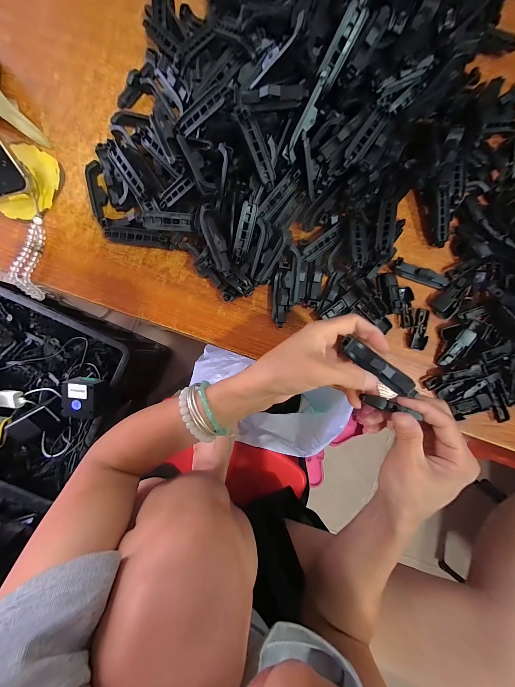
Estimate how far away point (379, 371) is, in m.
0.213
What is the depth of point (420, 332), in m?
0.299
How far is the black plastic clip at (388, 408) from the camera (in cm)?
21.7
